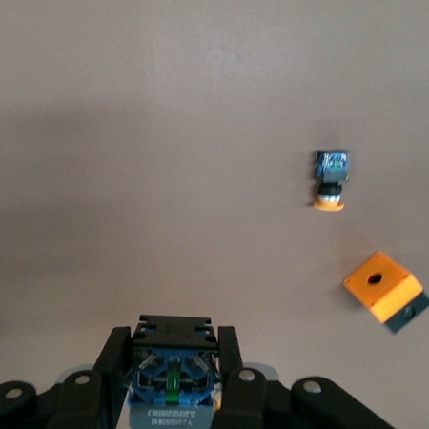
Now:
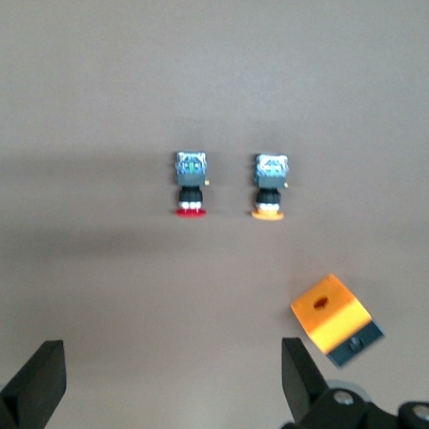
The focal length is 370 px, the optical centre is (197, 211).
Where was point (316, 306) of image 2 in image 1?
[371, 282]
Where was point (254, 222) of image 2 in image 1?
[315, 212]
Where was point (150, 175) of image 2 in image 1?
[221, 176]
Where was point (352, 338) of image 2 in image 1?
[405, 308]
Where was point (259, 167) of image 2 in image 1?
[324, 163]
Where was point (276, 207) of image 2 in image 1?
[338, 198]
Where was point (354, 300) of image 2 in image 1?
[409, 276]
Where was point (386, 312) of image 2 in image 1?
[423, 280]
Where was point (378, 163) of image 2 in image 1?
[423, 152]
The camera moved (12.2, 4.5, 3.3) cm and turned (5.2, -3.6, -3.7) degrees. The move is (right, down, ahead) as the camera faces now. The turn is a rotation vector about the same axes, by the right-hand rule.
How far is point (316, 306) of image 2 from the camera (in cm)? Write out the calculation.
Same point in image 1: (371, 282)
Lens distortion: small
Corrected for the turn = (371, 282) rotated by (-5.2, 3.6, 3.7) degrees = (398, 333)
Shift in x = 398 - 316 = 82 px
Pixels from centre = 398 - 197 = 201 px
Depth = (focal length * move right - pixels from centre * move ahead) / shift = (370 * 12.2 - 201 * 3.3) / 82 = (4514 - 663.3) / 82 = 3850.7 / 82 = 47.0 cm
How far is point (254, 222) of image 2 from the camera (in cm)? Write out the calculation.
Same point in image 1: (315, 212)
Lens distortion: small
Corrected for the turn = (315, 212) rotated by (-5.2, 3.6, 3.7) degrees = (340, 255)
Shift in x = 340 - 254 = 86 px
Pixels from centre = 340 - 197 = 143 px
Depth = (focal length * move right - pixels from centre * move ahead) / shift = (370 * 12.2 - 143 * 3.3) / 86 = (4514 - 471.9) / 86 = 4042.1 / 86 = 47.0 cm
